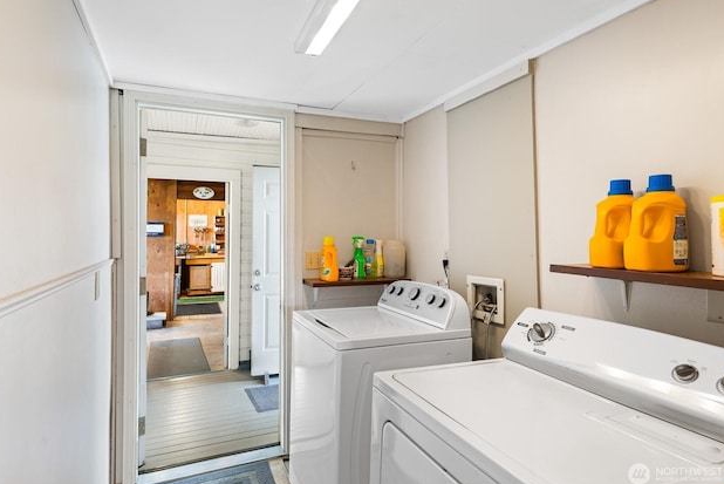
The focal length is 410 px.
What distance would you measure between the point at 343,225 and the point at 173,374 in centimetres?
263

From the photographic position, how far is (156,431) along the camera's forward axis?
2.89 m

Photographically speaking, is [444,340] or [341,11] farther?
[444,340]

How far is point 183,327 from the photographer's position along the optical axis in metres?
6.34

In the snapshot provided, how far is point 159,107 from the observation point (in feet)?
7.62

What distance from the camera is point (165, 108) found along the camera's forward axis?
234 cm

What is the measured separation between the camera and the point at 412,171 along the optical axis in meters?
2.79

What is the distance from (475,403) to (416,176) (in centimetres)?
182

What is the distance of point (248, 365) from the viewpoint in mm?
4301

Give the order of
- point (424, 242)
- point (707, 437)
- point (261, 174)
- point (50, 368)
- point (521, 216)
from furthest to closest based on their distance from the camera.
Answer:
point (261, 174)
point (424, 242)
point (521, 216)
point (50, 368)
point (707, 437)

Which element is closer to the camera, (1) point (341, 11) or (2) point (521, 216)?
(1) point (341, 11)

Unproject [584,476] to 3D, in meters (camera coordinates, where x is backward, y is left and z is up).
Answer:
(-0.81, -0.44, -0.46)

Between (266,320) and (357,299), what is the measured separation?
150 cm

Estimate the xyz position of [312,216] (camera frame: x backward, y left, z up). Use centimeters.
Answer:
(-271, 33, 17)

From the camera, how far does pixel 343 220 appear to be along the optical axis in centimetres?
279

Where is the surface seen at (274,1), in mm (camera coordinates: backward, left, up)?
(-1436, 308, 846)

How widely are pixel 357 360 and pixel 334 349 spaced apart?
4.3 inches

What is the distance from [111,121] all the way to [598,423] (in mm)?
2516

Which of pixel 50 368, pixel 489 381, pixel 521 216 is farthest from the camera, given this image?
pixel 521 216

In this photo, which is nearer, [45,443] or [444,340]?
[45,443]

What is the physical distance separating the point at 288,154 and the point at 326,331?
1.24 meters

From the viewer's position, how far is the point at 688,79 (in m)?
1.27

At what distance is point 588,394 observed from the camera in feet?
4.01
